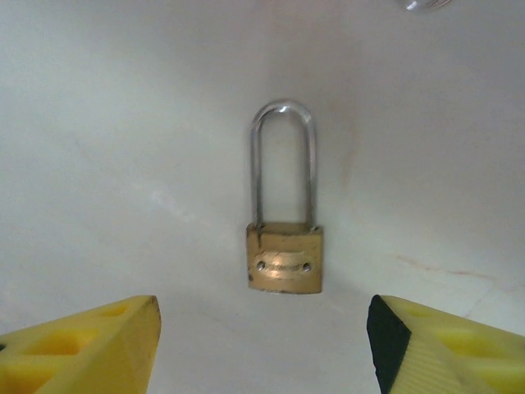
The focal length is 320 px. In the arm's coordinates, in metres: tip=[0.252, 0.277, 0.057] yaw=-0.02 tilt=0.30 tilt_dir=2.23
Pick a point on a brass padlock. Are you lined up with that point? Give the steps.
Brass padlock: pixel (285, 250)
Going straight down, the gripper lands at: (281, 265)
Offset right in the picture ≈ 0.001 m
Offset up in the picture ≈ 0.006 m
Picture right, in the arm's axes = (cos(yaw), sin(yaw)) = (cos(-0.02), sin(-0.02)) = (1.000, -0.020)
Picture up, in the arm's axes = (-sin(yaw), cos(yaw)) = (0.020, 1.000)
Move = offset right × picture right + offset up × picture up = 0.001 × (1.000, -0.020) + 0.006 × (0.020, 1.000) = (0.001, 0.006) m
Goal = tip + move = (0.252, 0.277) + (0.001, 0.006) = (0.253, 0.283) m
Length of the move = √(0.001² + 0.006²) = 0.006 m
Lined up (within 0.02 m)? 0.006 < 0.02, so yes
